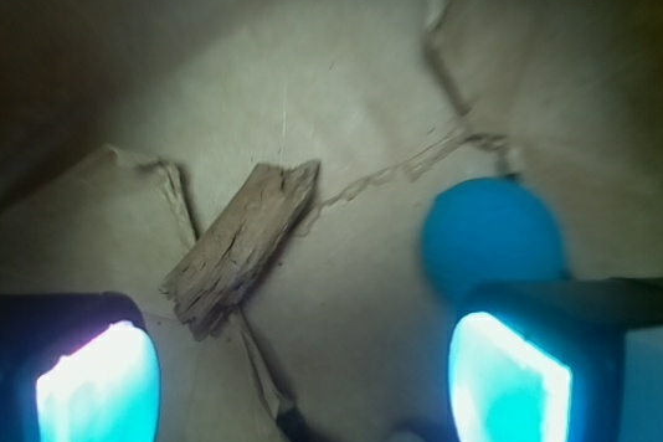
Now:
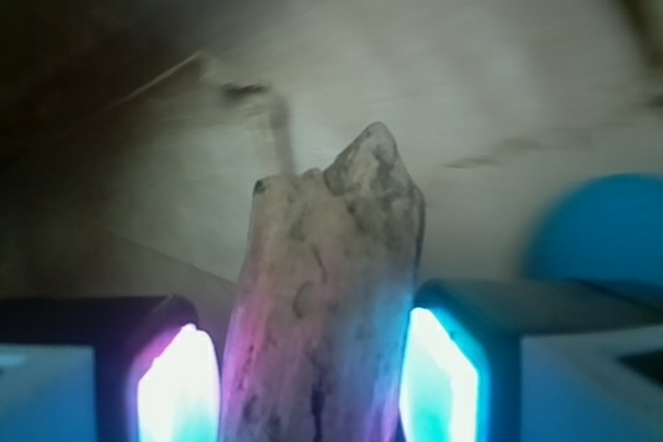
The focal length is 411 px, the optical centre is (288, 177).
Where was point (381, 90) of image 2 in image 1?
[261, 150]
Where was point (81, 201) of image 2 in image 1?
[29, 265]
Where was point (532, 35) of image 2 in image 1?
[372, 96]
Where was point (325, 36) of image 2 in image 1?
[213, 110]
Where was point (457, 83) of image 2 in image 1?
[318, 140]
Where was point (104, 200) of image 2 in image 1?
[49, 262]
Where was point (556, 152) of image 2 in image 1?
[397, 186]
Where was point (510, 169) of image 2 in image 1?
[364, 203]
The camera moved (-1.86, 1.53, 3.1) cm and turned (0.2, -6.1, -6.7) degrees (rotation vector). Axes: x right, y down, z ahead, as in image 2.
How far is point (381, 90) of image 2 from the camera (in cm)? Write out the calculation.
In image 1: (261, 150)
Lens distortion: small
Without the rotation = (261, 150) rotated by (-0.2, 6.1, 6.7) degrees = (308, 151)
Parallax in x = 308 - 381 = -73 px
Pixels from centre = 308 - 288 = 20 px
Depth = (focal length × move right - pixels from centre × move ahead) / parallax = (411 × (-1.86) - 20 × 3.1) / (-73) = (-764.46 - 62) / (-73) = -826.46 / (-73) = 11.3 cm
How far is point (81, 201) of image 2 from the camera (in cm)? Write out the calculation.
In image 1: (29, 265)
Lens distortion: too large to triangulate
Estimated depth ≈ 12.5 cm
